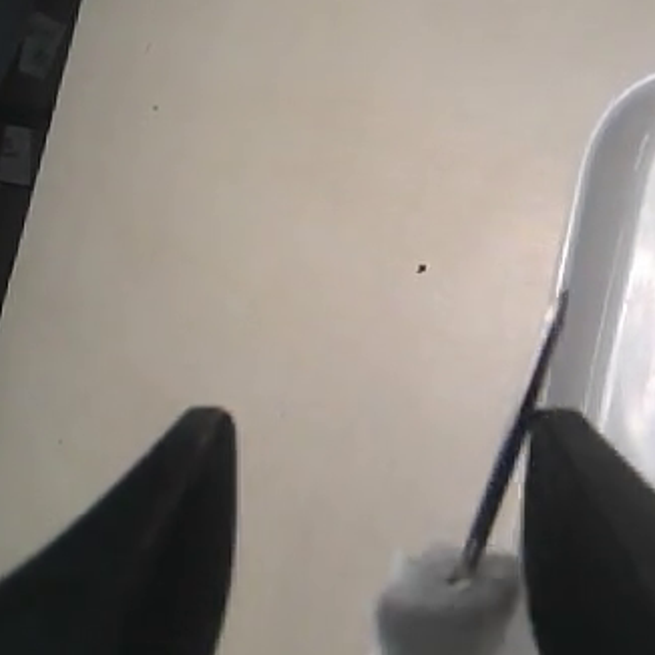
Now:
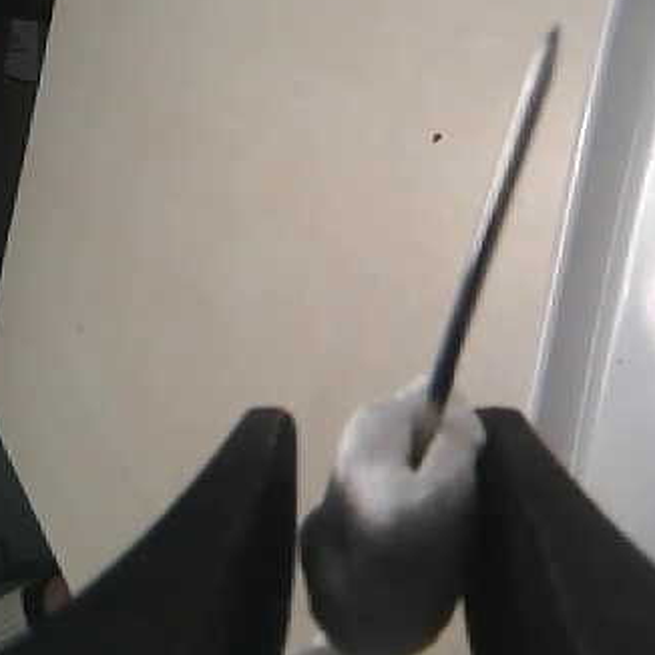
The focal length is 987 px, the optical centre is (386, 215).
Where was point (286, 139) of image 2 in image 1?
[275, 263]
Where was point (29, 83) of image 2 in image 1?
[19, 188]
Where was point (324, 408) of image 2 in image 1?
[306, 536]
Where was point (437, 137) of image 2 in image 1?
[421, 268]
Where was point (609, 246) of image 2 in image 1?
[586, 384]
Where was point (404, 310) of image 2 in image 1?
[388, 438]
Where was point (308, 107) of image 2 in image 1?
[297, 233]
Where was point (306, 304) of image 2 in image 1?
[291, 428]
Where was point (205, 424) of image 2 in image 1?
hidden
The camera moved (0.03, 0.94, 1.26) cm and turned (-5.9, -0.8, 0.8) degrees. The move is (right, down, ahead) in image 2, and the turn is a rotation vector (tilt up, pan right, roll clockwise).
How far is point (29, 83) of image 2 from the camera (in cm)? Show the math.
In image 1: (19, 188)
Lens distortion: small
With the camera's turn undone = (19, 188) rotated by (5.9, 0.8, -0.8) degrees = (31, 91)
Disparity in y = 91 - 83 = 8 px, too small to triangulate
Depth by eye ≈ 167.4 cm
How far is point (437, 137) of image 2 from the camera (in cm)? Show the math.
In image 1: (421, 268)
Lens distortion: small
With the camera's turn undone = (421, 268) rotated by (5.9, 0.8, -0.8) degrees = (435, 166)
Disparity in y = 166 - 137 = 29 px
Pixels from centre = 166 - 215 = -49 px
Depth = (focal length × move down - pixels from centre × move ahead) / disparity = (987 × 0.94 - (-49) × 1.26) / 29 = (927.78 - (-61.74)) / 29 = 989.52 / 29 = 34.1 cm
